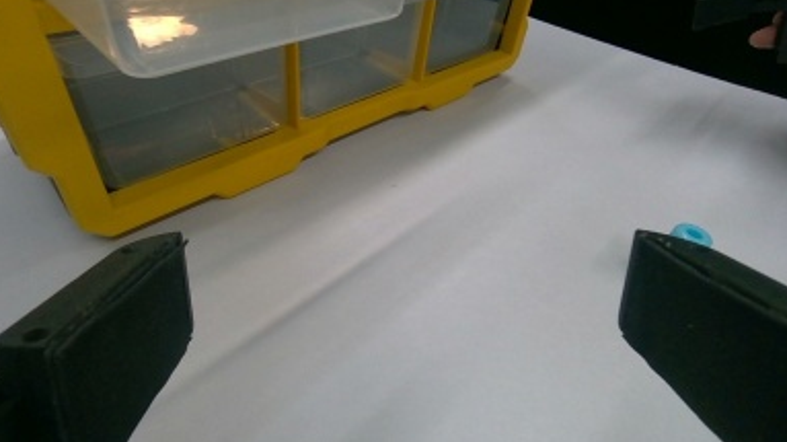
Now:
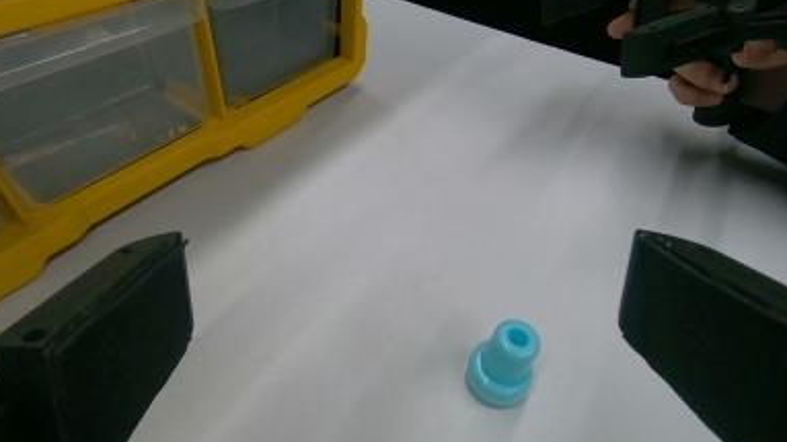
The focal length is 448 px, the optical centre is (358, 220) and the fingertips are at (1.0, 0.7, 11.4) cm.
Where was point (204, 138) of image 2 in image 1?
[405, 93]
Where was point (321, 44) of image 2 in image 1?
[484, 39]
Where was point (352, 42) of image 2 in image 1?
[513, 39]
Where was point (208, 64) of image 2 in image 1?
[422, 35]
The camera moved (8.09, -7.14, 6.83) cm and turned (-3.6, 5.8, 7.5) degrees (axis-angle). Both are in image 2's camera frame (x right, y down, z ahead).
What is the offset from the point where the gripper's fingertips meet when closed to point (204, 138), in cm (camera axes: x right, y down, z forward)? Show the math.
Match in image 1: (405, 93)
Lens distortion: small
Corrected for the turn = (405, 93) rotated by (3.6, -5.8, -7.5) degrees = (341, 60)
Disparity in x = 341 - 204 = 137 px
Pixels from centre = 341 - 358 = -17 px
Depth = (focal length · move right - pixels from centre · move ahead) / disparity = (448 · 8.09 - (-17) · 6.83) / 137 = (3624.32 - (-116.11)) / 137 = 3740.43 / 137 = 27.3 cm
Right of the camera = (x - centre x) · depth / focal length = (204 - 358) · 27.3 / 448 = -9.4 cm
Down from the camera = (y - centre y) · depth / focal length = (138 - 220) · 27.3 / 448 = -5.0 cm
Offset = (right, down, depth) - fingertips = (-9.4, -5.0, 27.3) - (1.0, 0.7, 11.4) = (-10.4, -5.7, 15.9) cm
Between the fingers? no
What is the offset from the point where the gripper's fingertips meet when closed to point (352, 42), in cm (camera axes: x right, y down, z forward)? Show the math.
Match in image 1: (513, 39)
Lens distortion: small
Corrected for the turn = (513, 39) rotated by (3.6, -5.8, -7.5) degrees = (441, -5)
Disparity in x = 441 - 352 = 89 px
Pixels from centre = 441 - 358 = 83 px
Depth = (focal length · move right - pixels from centre · move ahead) / disparity = (448 · 8.09 - 83 · 6.83) / 89 = (3624.32 - 566.89) / 89 = 3057.43 / 89 = 34.4 cm
Right of the camera = (x - centre x) · depth / focal length = (352 - 358) · 34.4 / 448 = -0.5 cm
Down from the camera = (y - centre y) · depth / focal length = (42 - 220) · 34.4 / 448 = -13.7 cm
Offset = (right, down, depth) - fingertips = (-0.5, -13.7, 34.4) - (1.0, 0.7, 11.4) = (-1.5, -14.4, 23.0) cm
Between the fingers? no
